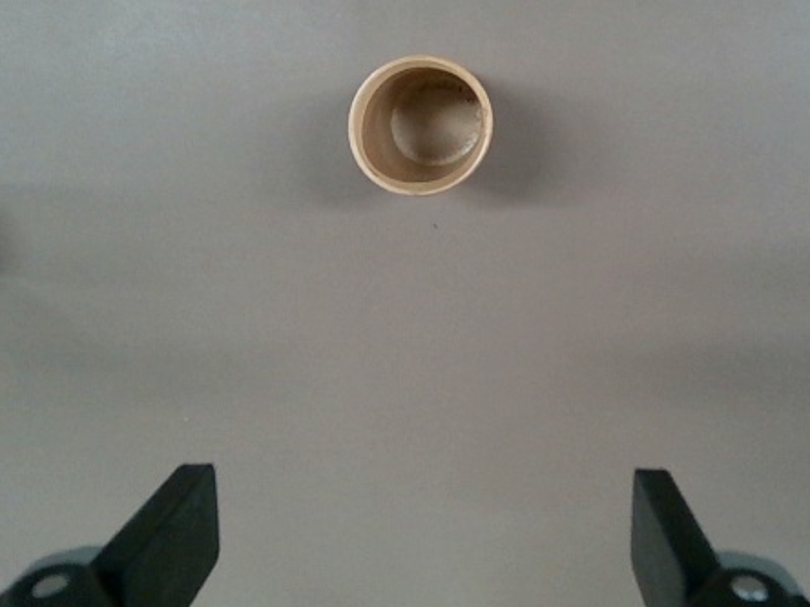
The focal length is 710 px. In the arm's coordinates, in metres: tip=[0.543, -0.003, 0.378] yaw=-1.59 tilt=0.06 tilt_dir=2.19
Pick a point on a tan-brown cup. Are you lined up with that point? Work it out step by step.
Tan-brown cup: pixel (420, 115)
Where the gripper would land: (484, 231)
Offset right in the image ≈ -0.045 m
Offset up in the image ≈ 0.087 m
Image right, in the arm's axes = (cos(yaw), sin(yaw)) = (cos(-1.59), sin(-1.59)) = (-0.019, -1.000)
Image up, in the arm's axes = (-sin(yaw), cos(yaw)) = (1.000, -0.019)
Move = offset right * image right + offset up * image up = -0.045 * (-0.019, -1.000) + 0.087 * (1.000, -0.019) = (0.088, 0.043) m
New position = tip + move = (0.543, -0.003) + (0.088, 0.043) = (0.631, 0.040) m
Distance to move = sqrt(0.088^2 + 0.043^2) = 0.098 m
Lined up (within 0.02 m)? 0.098 >= 0.02, so no
